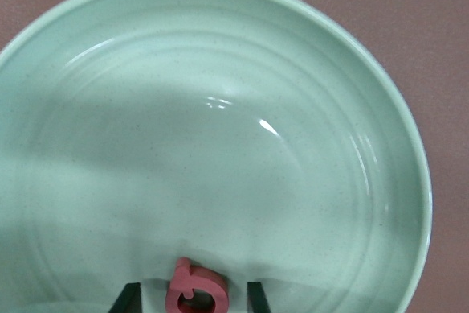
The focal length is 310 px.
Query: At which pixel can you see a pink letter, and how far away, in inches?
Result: [196, 294], 6.1 inches
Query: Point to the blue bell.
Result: I don't see the blue bell anywhere in the frame.
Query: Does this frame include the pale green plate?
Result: yes
